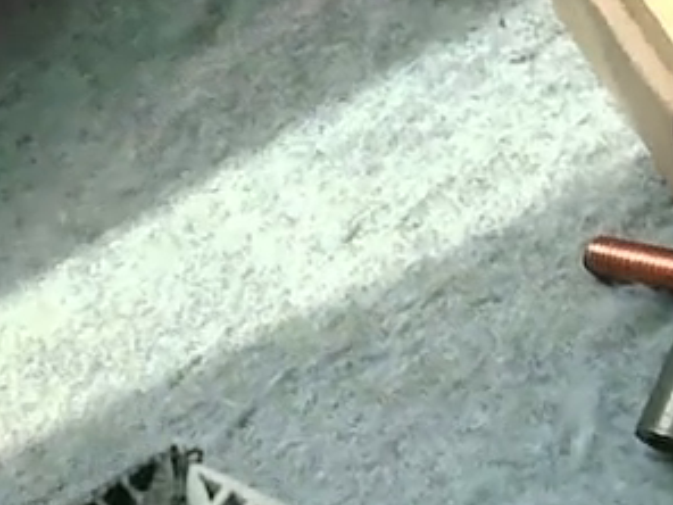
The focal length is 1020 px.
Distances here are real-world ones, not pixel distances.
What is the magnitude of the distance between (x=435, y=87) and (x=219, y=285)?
8.4 centimetres

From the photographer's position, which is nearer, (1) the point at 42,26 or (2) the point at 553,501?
(2) the point at 553,501

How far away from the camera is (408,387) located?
0.848 ft

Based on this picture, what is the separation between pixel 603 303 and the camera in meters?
0.248

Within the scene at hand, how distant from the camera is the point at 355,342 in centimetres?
27.1

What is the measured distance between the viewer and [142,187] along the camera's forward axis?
0.331 metres

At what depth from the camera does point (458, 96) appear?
0.963 ft

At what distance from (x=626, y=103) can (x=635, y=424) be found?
0.077 m

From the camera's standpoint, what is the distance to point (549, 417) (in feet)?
0.788

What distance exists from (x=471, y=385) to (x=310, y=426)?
0.043 m

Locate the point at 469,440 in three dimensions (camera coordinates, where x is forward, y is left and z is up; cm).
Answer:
(24.6, -3.2, -4.5)

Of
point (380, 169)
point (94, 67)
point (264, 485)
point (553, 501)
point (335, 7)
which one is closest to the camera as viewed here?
point (553, 501)

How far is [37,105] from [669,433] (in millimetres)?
256

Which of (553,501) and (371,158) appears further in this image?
(371,158)

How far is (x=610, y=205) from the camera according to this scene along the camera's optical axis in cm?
25.9

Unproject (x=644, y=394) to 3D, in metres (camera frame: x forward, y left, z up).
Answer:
(0.234, -0.068, -0.032)

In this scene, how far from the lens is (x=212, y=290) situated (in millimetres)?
299
